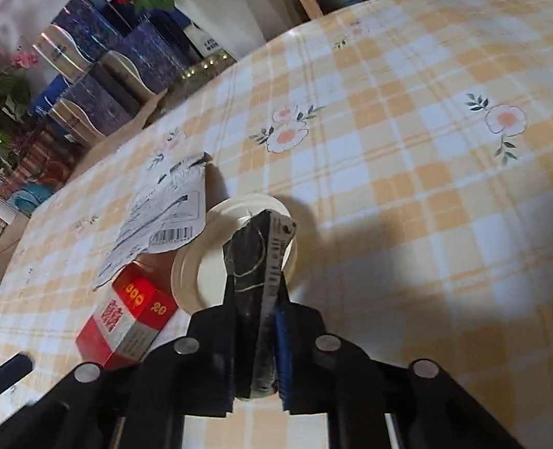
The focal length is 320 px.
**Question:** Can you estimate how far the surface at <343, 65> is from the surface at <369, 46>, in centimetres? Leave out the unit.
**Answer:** 3.8

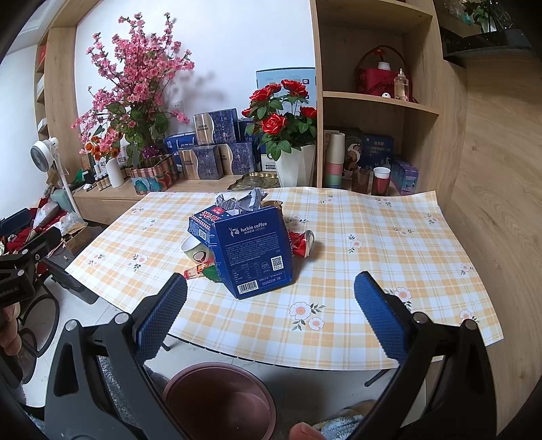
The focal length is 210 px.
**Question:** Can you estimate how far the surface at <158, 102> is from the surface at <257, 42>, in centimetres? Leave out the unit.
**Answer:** 61.1

